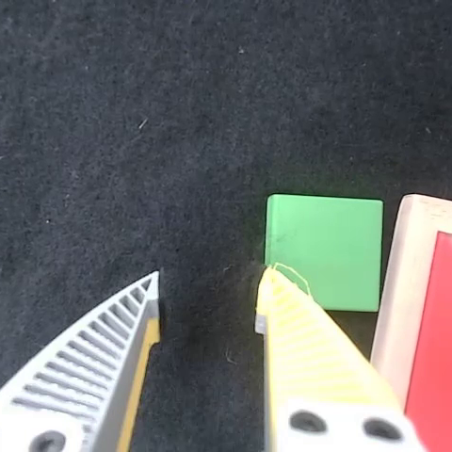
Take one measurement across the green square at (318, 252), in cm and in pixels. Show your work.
True span ≈ 3.5 cm
Edge pixels: (265, 250), (381, 255)
Span in pixels = sqrt((381 - 265)^2 + (255 - 250)^2) = 116 px
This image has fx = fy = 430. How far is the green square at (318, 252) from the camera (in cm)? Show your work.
Distance = focal length * true span / span in pixels = 430 * 3.5 / 116 = 13.0 cm
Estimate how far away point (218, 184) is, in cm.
13.8
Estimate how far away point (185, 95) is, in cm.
13.9
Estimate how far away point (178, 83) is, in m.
0.14
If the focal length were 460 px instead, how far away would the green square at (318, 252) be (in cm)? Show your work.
Distance = focal length * true span / span in pixels = 460 * 3.5 / 116 = 13.9 cm
